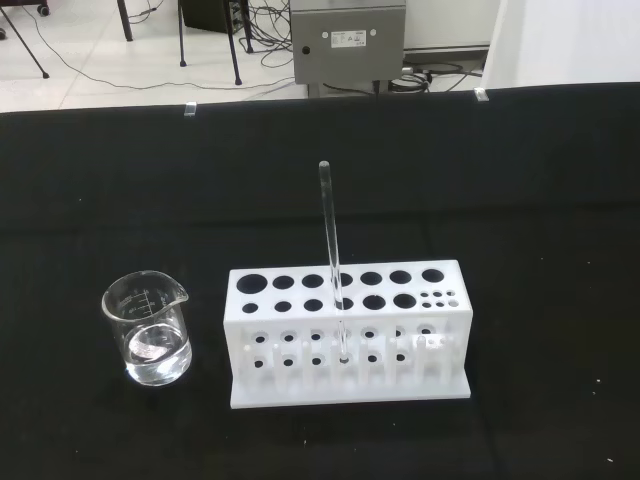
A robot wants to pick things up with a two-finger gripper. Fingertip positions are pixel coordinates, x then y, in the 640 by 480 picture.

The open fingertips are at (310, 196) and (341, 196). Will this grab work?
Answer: Yes

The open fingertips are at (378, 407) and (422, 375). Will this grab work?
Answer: No

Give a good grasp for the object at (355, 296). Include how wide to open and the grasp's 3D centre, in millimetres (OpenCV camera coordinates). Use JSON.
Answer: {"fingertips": [[305, 191], [347, 191]], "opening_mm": 34, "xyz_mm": [3, -40, 490]}

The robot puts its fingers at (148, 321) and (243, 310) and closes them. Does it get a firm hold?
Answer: No

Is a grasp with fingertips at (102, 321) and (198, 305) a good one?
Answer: Yes

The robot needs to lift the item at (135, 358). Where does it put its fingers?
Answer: [[101, 330], [195, 299]]

